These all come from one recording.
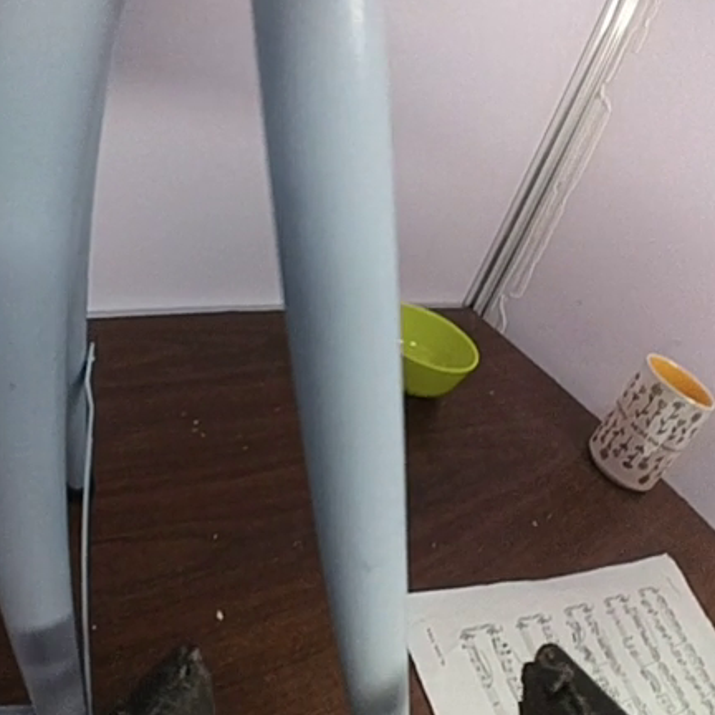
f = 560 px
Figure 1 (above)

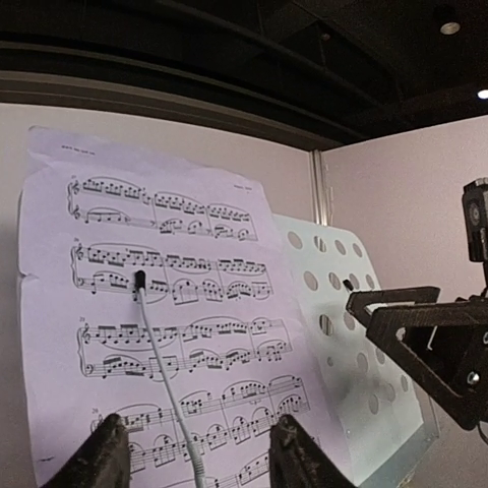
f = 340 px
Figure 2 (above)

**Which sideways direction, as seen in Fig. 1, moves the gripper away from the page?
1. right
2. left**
2

